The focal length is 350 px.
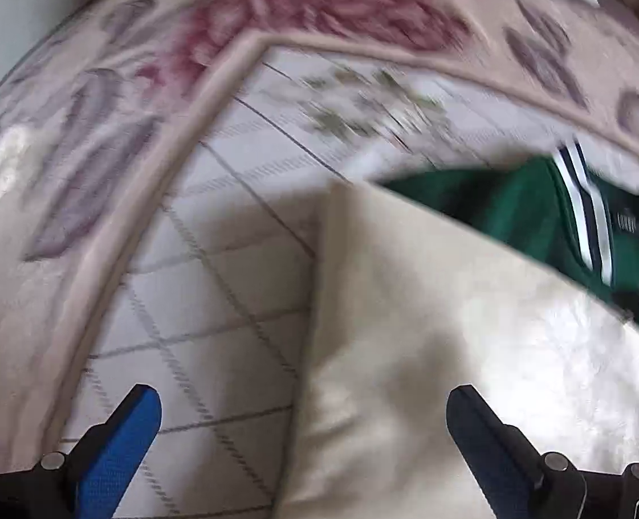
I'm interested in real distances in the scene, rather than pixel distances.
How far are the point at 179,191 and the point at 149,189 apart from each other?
31 mm

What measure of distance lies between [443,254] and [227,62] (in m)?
0.335

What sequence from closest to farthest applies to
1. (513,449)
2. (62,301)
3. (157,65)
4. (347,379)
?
(513,449)
(347,379)
(62,301)
(157,65)

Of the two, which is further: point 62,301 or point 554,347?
point 62,301

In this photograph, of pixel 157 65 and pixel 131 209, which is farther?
pixel 157 65

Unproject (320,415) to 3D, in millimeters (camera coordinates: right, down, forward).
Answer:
(1, 74, 154)

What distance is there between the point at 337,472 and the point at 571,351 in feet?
0.497

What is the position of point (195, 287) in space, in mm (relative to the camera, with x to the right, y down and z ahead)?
(-85, 19, 228)

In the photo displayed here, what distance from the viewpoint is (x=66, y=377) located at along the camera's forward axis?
0.199 meters

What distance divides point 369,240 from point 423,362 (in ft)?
0.225

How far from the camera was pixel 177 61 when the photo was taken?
36.7 cm

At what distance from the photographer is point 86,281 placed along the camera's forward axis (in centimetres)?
23.5

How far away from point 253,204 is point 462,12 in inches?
18.89

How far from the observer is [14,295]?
234 millimetres

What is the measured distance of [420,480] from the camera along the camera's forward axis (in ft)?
0.438

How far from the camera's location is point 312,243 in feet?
0.789

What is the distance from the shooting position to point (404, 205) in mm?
192

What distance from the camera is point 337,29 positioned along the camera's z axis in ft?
1.246

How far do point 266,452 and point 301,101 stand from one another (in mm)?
297

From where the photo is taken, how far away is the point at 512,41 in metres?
0.388

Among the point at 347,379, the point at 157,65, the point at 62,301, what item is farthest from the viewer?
the point at 157,65

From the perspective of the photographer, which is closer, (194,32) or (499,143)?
(499,143)

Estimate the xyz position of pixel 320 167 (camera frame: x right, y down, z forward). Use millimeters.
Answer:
(1, -73, 272)
